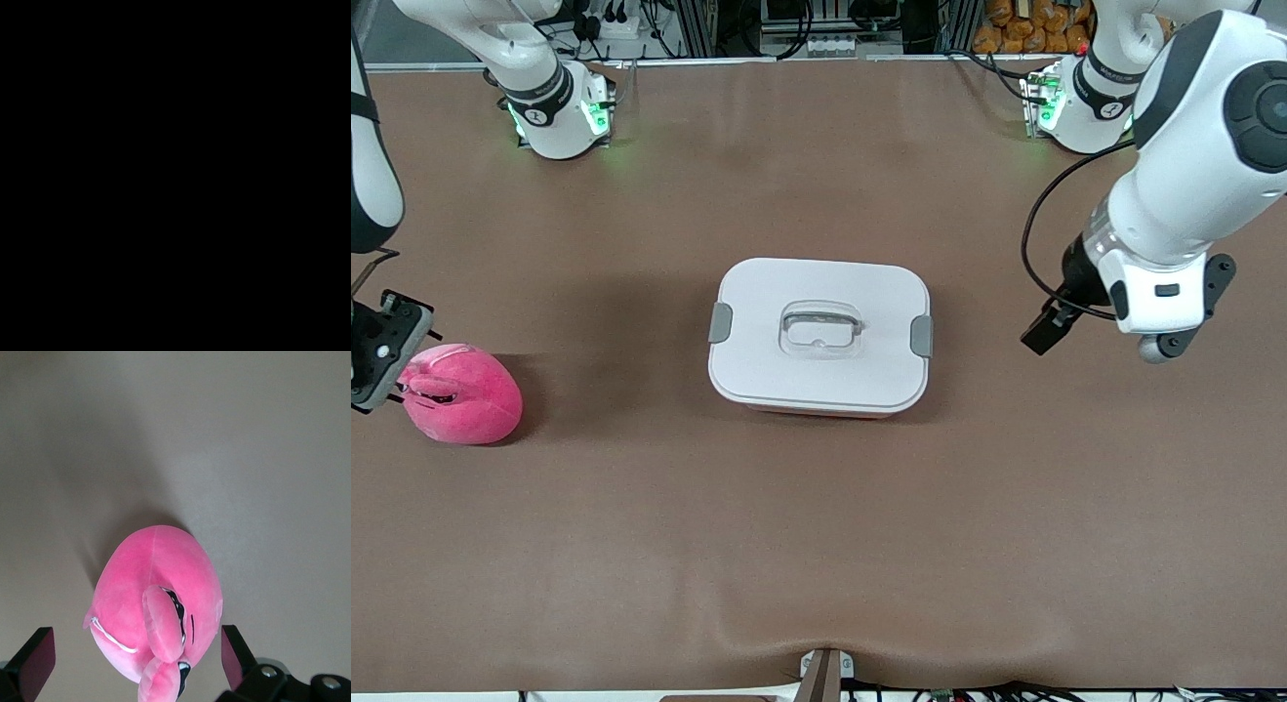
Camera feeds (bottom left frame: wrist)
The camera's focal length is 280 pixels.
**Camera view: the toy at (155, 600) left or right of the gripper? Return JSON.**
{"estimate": "right"}

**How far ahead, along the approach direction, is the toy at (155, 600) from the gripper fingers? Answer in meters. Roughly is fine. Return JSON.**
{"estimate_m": 0.07}

